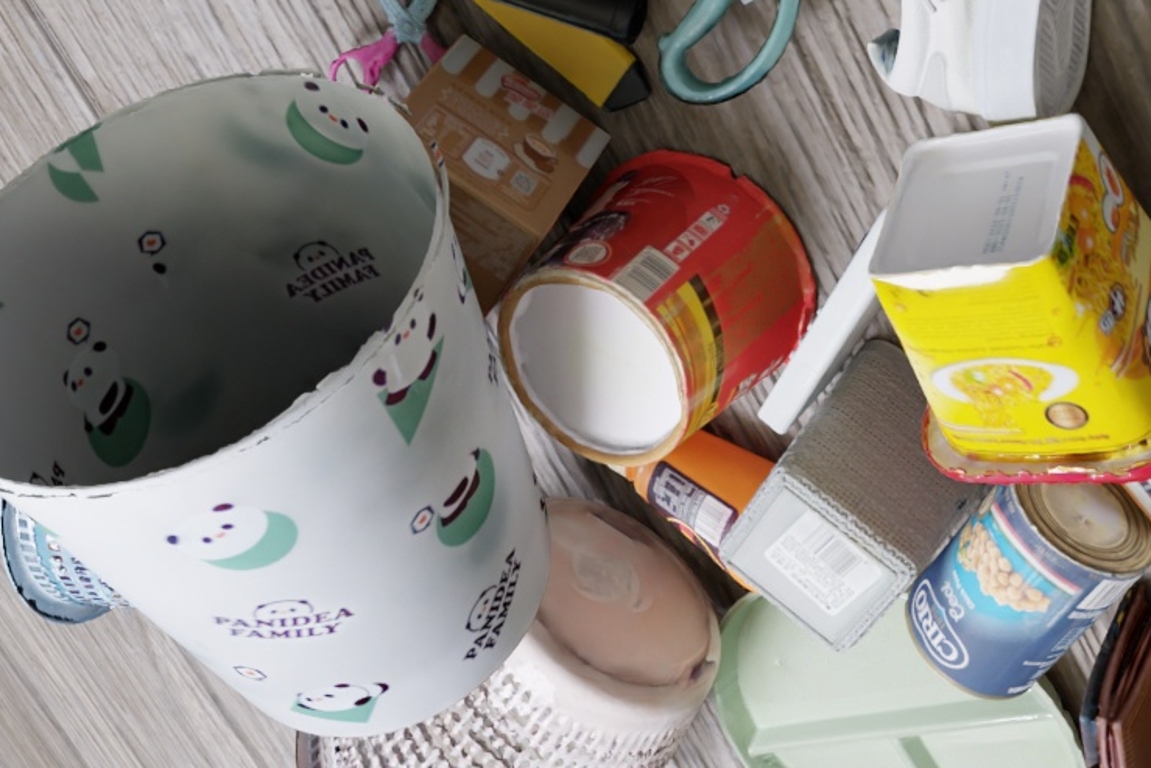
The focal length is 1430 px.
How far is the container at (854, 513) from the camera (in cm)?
68.7
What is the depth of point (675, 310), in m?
0.654
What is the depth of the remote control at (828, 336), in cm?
66.9
